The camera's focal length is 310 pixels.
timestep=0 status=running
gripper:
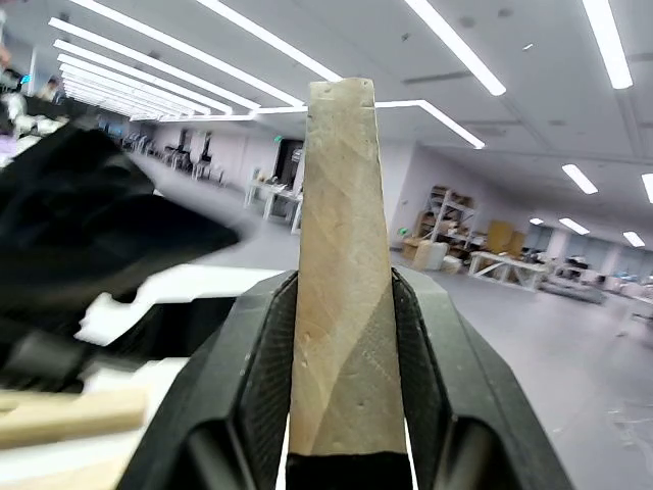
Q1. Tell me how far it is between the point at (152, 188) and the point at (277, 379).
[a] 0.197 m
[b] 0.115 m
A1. [b] 0.115 m

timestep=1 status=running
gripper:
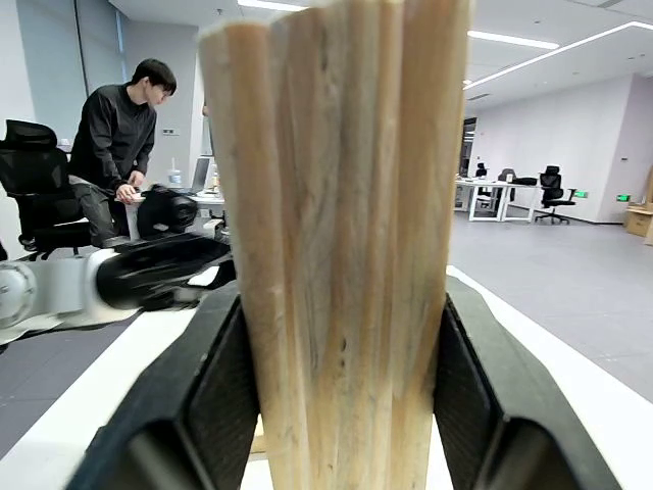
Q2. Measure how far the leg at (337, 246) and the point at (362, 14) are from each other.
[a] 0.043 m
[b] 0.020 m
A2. [a] 0.043 m

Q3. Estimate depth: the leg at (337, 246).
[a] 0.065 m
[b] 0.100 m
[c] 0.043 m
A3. [a] 0.065 m

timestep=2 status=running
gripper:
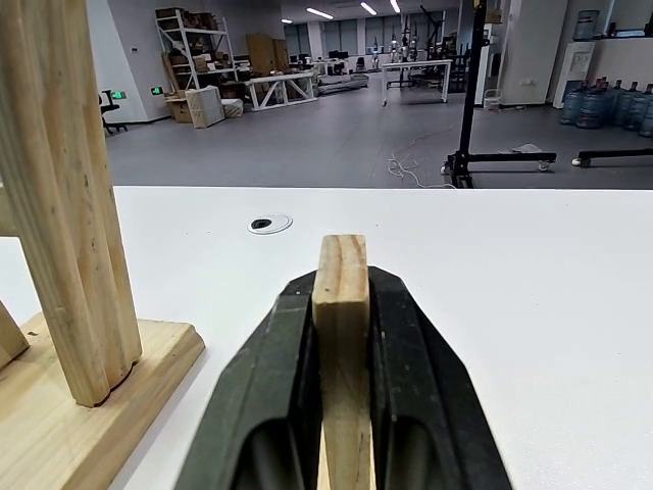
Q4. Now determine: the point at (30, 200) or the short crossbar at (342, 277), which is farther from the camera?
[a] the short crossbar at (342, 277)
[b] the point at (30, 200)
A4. [b] the point at (30, 200)

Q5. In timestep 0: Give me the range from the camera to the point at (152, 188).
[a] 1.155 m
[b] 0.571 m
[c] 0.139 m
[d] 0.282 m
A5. [c] 0.139 m

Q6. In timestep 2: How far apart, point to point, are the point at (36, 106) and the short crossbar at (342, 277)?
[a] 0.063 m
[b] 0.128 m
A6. [b] 0.128 m

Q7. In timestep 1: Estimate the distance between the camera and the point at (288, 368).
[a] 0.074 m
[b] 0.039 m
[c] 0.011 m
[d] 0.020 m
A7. [a] 0.074 m

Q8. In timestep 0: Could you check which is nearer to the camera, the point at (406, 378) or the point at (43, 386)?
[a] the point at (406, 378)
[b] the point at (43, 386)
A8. [a] the point at (406, 378)

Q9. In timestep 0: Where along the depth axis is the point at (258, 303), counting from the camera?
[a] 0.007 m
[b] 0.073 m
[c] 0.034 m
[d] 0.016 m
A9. [b] 0.073 m

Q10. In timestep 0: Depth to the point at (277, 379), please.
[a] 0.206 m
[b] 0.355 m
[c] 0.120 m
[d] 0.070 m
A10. [d] 0.070 m

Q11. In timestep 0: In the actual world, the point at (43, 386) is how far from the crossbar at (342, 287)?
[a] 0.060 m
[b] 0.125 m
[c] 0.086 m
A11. [b] 0.125 m

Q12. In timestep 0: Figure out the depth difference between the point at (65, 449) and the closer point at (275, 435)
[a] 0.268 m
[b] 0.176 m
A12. [b] 0.176 m

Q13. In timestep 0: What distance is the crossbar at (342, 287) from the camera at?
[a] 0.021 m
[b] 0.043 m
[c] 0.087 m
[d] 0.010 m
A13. [c] 0.087 m

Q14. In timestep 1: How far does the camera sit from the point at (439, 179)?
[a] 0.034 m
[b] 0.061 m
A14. [b] 0.061 m

